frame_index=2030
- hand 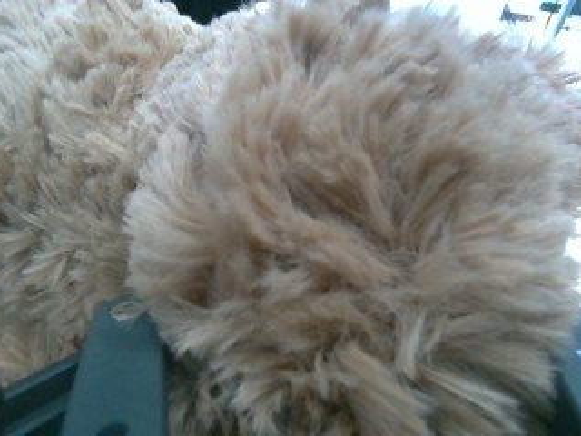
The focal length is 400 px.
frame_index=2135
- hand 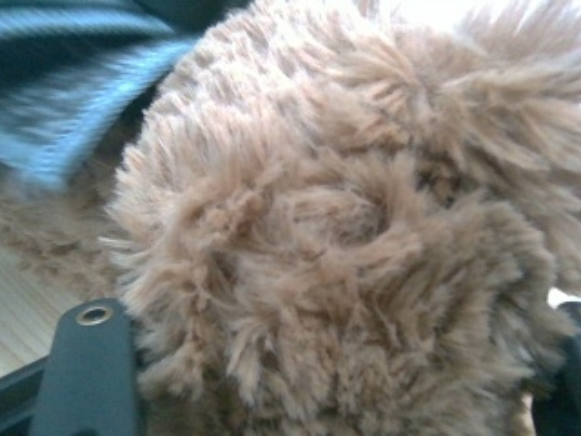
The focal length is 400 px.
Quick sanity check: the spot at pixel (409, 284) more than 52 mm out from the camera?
yep
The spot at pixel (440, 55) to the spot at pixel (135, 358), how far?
78 mm
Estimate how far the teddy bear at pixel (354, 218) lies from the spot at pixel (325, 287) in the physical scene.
13 mm
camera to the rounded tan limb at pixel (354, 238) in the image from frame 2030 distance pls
69 mm
